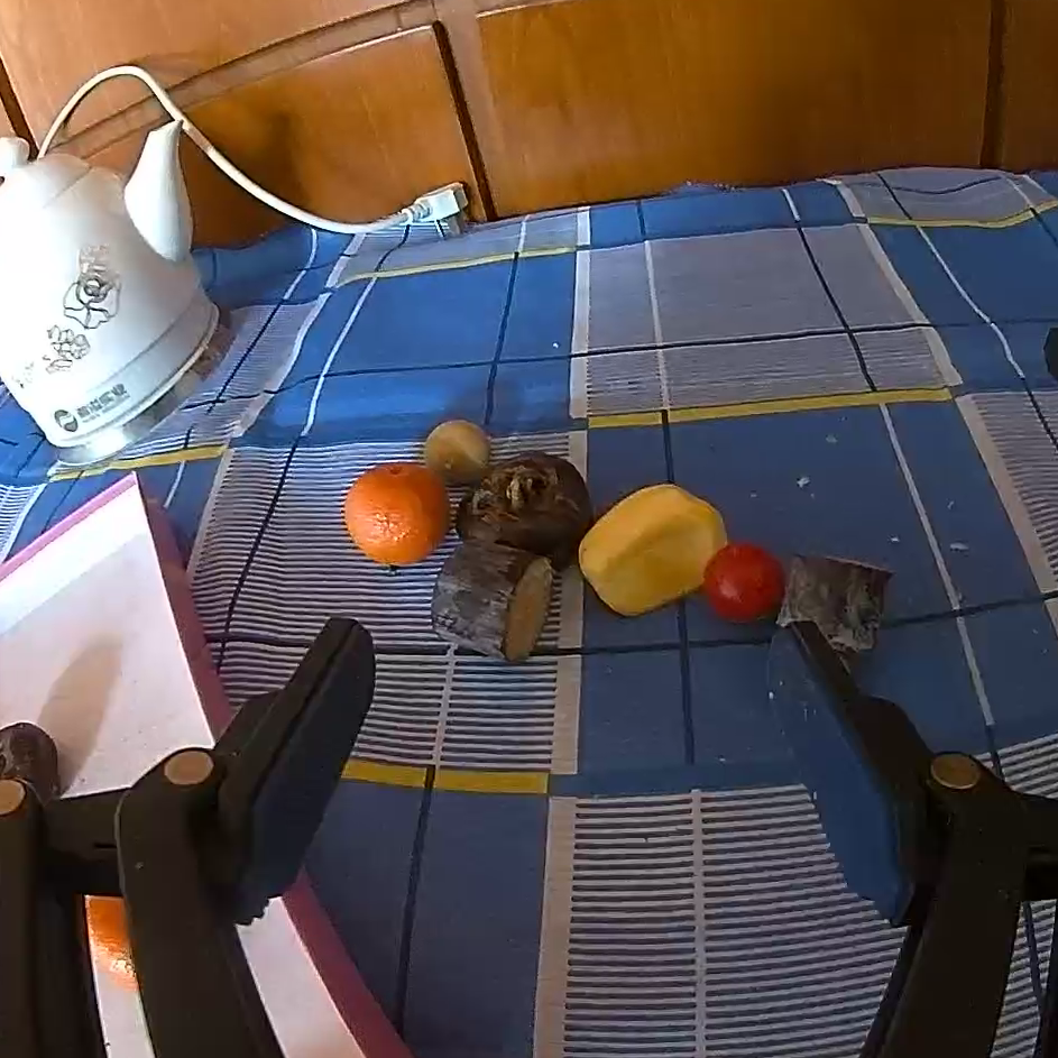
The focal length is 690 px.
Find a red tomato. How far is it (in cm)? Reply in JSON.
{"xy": [745, 581], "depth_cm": 20.7}
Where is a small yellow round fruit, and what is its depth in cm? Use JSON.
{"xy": [459, 444], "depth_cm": 27.1}
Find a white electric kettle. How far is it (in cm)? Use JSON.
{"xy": [91, 307], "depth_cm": 30.6}
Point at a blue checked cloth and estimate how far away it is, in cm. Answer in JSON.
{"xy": [571, 865], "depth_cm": 16.6}
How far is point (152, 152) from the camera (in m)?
0.31
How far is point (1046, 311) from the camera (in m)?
0.30
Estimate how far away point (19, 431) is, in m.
0.39
